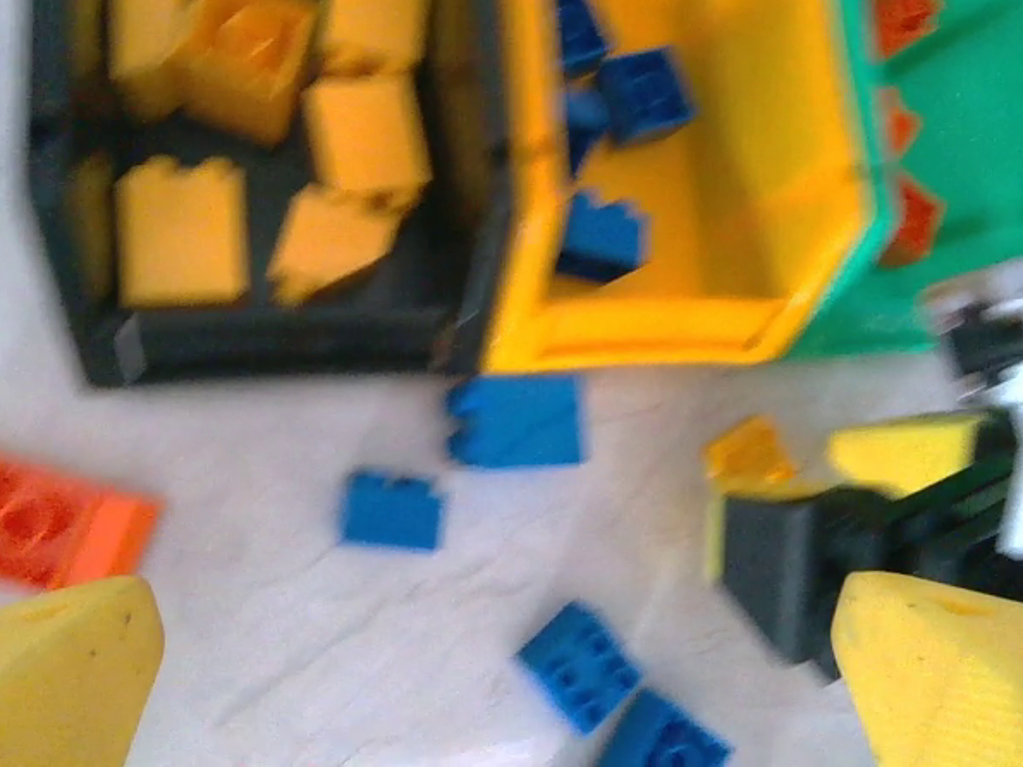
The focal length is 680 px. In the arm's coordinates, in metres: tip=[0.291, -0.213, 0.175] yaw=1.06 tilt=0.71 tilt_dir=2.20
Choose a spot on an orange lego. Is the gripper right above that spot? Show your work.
Orange lego: pixel (31, 525)
Going straight down, the gripper lands at: (359, 542)
Offset right in the picture: about -0.092 m
Offset up in the picture: about 0.006 m
Picture right, in the arm's axes = (cos(yaw), sin(yaw)) = (cos(1.06), sin(1.06)) = (0.489, 0.872)
Picture up, in the arm's axes = (-sin(yaw), cos(yaw)) = (-0.872, 0.489)
Move = offset right * picture right + offset up * picture up = -0.092 * (0.489, 0.872) + 0.006 * (-0.872, 0.489) = (-0.050, -0.077) m
Target = tip + move = (0.291, -0.213) + (-0.050, -0.077) = (0.241, -0.290) m
Distance to move = sqrt((-0.050)^2 + (-0.077)^2) = 0.092 m
Lined up (within 0.02 m)? 0.092 >= 0.02, so no
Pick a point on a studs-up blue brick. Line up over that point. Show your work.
Studs-up blue brick: pixel (575, 656)
Going straight down, the gripper lands at: (359, 542)
Offset right in the picture: about 0.077 m
Offset up in the picture: about -0.043 m
Picture right, in the arm's axes = (cos(yaw), sin(yaw)) = (cos(1.06), sin(1.06)) = (0.489, 0.872)
Picture up, in the arm's axes = (-sin(yaw), cos(yaw)) = (-0.872, 0.489)
Move = offset right * picture right + offset up * picture up = 0.077 * (0.489, 0.872) + (-0.043) * (-0.872, 0.489) = (0.075, 0.046) m
Target = tip + move = (0.291, -0.213) + (0.075, 0.046) = (0.366, -0.167) m
Distance to move = sqrt(0.075^2 + 0.046^2) = 0.088 m
Lined up before moving (within 0.02 m)? 0.088 >= 0.02, so no
